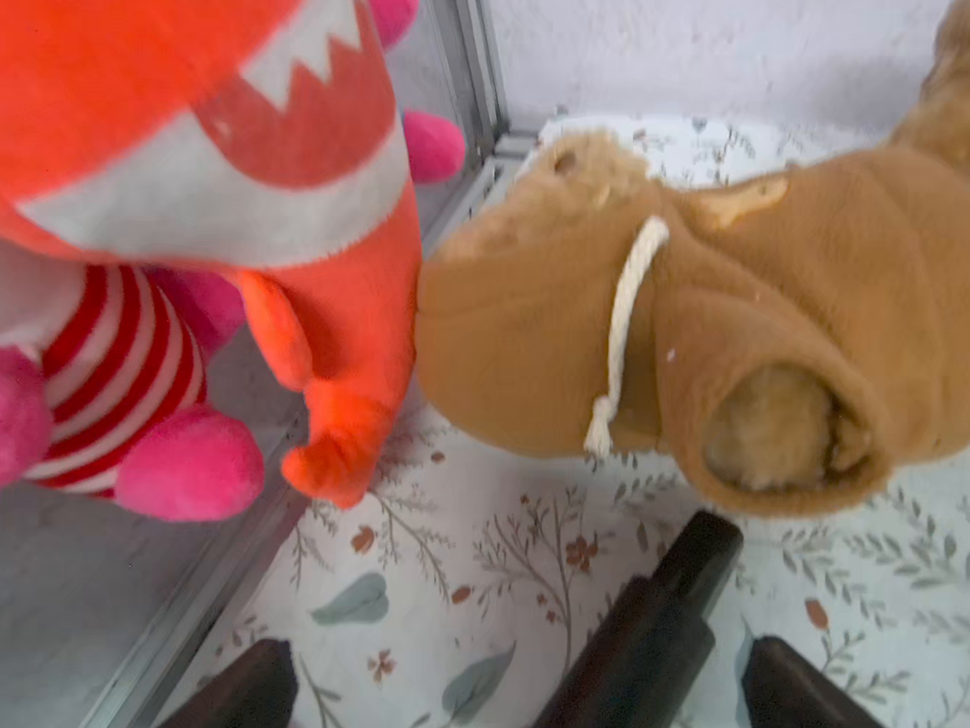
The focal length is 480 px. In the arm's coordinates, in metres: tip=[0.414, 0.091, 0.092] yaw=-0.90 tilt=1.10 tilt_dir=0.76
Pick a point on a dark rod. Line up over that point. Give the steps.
Dark rod: pixel (619, 671)
Where the gripper would land: (573, 688)
Error right in the picture ≈ 0.013 m
Error up in the picture ≈ 0.004 m
Picture right, in the arm's axes = (cos(yaw), sin(yaw)) = (cos(-0.90), sin(-0.90)) = (0.622, -0.783)
Picture up, in the arm's axes = (-sin(yaw), cos(yaw)) = (0.783, 0.622)
Move = error right × picture right + error up × picture up = 0.013 × (0.622, -0.783) + 0.004 × (0.783, 0.622) = (0.011, -0.008) m
New position = tip + move = (0.414, 0.091) + (0.011, -0.008) = (0.425, 0.083) m
Distance to move = √(0.011² + (-0.008)²) = 0.014 m
Lined up before moving (within 0.02 m)? 0.014 < 0.02, so yes
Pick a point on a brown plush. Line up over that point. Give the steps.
Brown plush: pixel (734, 319)
Where the gripper would land: (573, 688)
Error right in the picture ≈ 0.047 m
Error up in the picture ≈ 0.060 m
Picture right, in the arm's axes = (cos(yaw), sin(yaw)) = (cos(-0.90), sin(-0.90)) = (0.622, -0.783)
Picture up, in the arm's axes = (-sin(yaw), cos(yaw)) = (0.783, 0.622)
Move = error right × picture right + error up × picture up = 0.047 × (0.622, -0.783) + 0.060 × (0.783, 0.622) = (0.076, 0.001) m
New position = tip + move = (0.414, 0.091) + (0.076, 0.001) = (0.490, 0.092) m
Distance to move = √(0.076² + 0.001²) = 0.076 m
Lined up before moving (within 0.02 m)? 0.076 ≥ 0.02, so no
